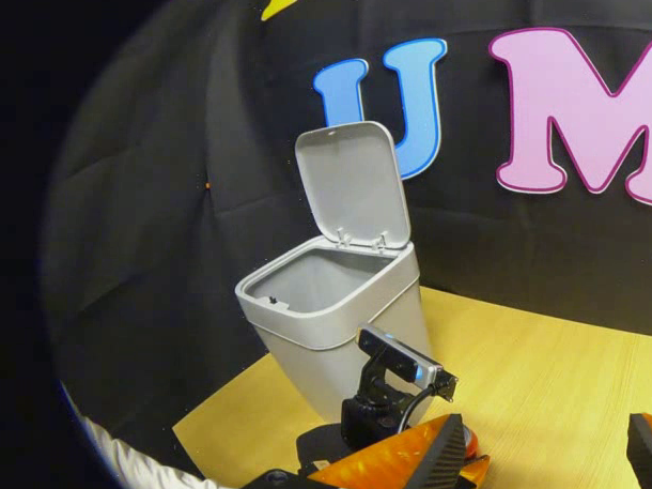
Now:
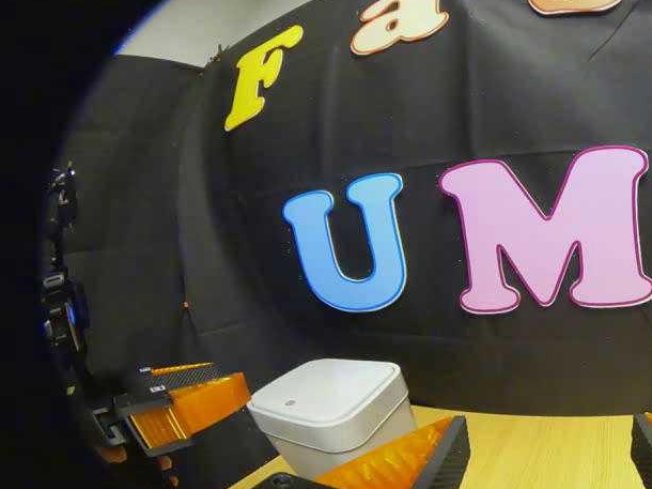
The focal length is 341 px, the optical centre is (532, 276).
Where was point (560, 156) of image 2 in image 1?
[637, 35]
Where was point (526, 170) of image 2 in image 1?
[594, 44]
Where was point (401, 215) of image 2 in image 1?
[441, 80]
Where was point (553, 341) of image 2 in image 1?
[596, 237]
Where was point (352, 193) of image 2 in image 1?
[389, 58]
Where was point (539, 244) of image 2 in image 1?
[598, 123]
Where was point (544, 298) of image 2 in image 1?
[595, 183]
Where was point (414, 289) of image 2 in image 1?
[446, 159]
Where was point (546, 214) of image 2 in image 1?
[612, 91]
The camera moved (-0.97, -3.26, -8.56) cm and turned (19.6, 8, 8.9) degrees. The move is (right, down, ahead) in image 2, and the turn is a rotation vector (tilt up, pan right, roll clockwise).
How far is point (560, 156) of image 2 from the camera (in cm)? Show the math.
Match in image 1: (637, 35)
Lens distortion: too large to triangulate
Depth ~ 59.8 cm
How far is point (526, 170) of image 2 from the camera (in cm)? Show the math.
Match in image 1: (594, 44)
Lens distortion: too large to triangulate
Depth ~ 61.4 cm
